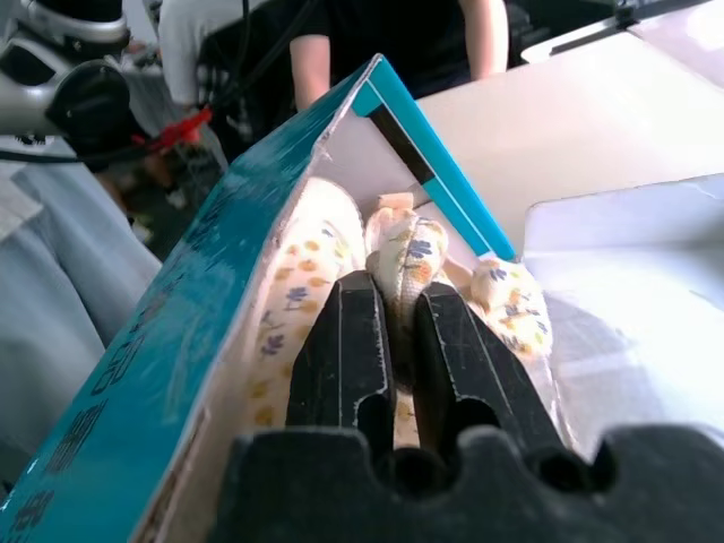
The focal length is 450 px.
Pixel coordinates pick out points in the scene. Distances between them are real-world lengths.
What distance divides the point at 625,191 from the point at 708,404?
138 mm

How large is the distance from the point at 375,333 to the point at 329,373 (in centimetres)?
1.1

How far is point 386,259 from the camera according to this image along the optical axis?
92 millimetres

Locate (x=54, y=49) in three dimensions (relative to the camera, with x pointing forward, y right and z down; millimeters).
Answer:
(274, -187, -137)

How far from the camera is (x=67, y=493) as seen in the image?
0.109m

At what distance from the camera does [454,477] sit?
2.29 inches

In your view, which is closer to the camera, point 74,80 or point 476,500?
point 476,500

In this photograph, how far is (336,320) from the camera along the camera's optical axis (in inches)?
2.95

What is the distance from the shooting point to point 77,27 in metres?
0.271

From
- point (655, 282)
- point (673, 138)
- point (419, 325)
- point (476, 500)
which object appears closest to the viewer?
point (476, 500)

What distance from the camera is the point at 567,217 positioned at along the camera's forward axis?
281mm

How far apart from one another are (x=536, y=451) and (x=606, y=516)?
12 millimetres

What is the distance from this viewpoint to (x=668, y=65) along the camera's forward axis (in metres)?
0.421

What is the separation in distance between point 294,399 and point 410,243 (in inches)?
1.67

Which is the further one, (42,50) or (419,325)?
(42,50)

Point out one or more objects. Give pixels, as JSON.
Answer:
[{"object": "person", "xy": [373, 46]}]

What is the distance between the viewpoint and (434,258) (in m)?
0.094

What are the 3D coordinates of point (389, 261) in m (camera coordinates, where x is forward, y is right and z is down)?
(0.092, 0.007, -0.002)
